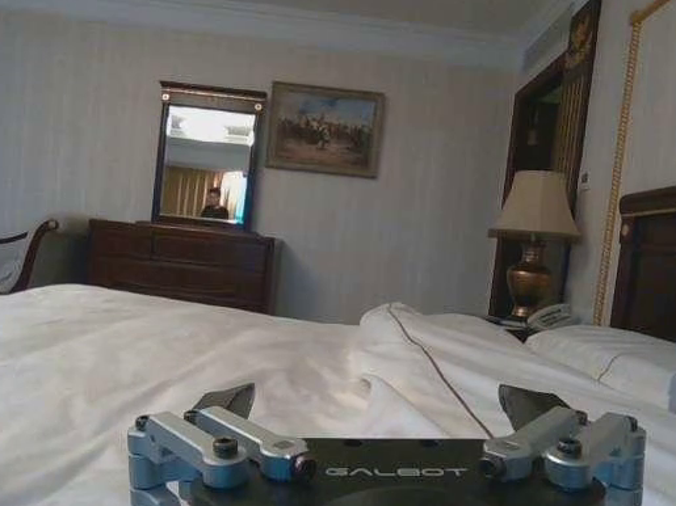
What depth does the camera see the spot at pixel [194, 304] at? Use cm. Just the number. 165.5
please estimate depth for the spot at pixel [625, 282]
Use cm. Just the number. 189.4
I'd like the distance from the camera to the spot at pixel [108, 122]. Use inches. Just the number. 146.2
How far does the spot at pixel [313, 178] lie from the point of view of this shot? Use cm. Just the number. 373.4
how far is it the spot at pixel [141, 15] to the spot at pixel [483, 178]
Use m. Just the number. 2.687
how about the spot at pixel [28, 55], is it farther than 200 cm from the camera yep
